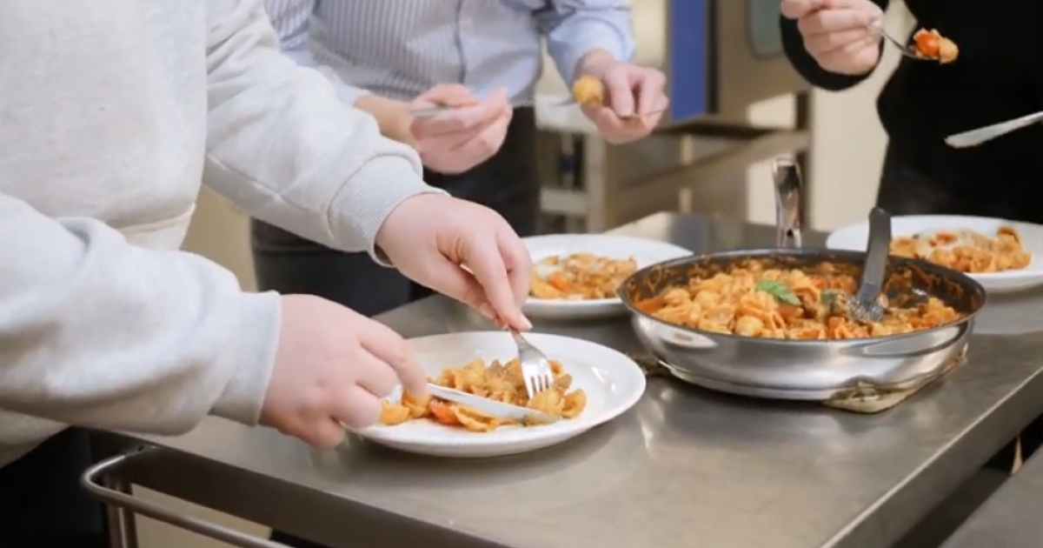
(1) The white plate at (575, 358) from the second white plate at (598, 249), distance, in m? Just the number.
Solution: 0.45
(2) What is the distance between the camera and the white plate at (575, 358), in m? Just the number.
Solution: 1.77
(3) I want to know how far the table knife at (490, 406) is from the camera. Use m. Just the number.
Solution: 1.63
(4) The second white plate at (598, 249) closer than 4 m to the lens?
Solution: yep
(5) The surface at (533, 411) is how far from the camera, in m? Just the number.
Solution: 1.63
